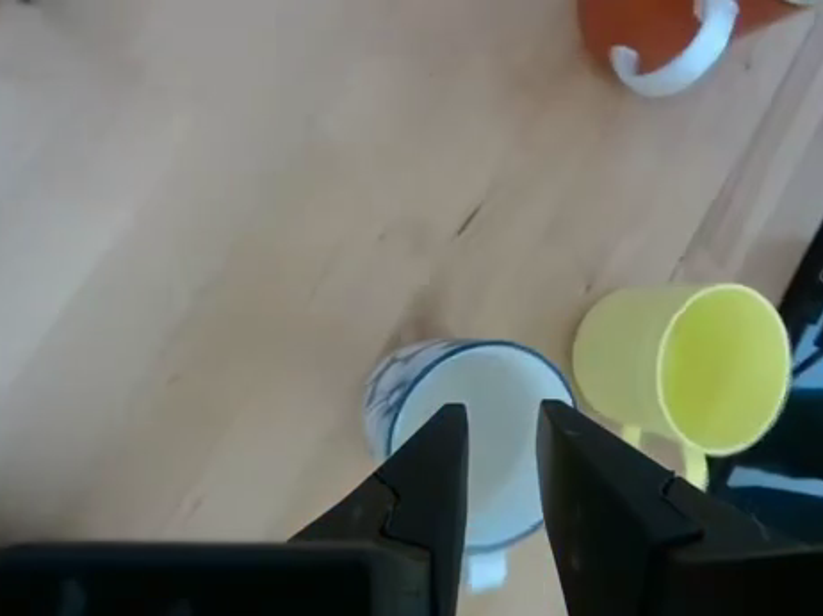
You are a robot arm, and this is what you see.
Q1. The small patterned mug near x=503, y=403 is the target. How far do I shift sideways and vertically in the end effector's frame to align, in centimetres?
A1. Move 2cm to the right and 5cm down.

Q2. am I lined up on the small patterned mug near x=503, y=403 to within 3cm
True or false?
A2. False

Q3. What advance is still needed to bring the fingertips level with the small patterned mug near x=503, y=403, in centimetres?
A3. 11cm from the fingertips.

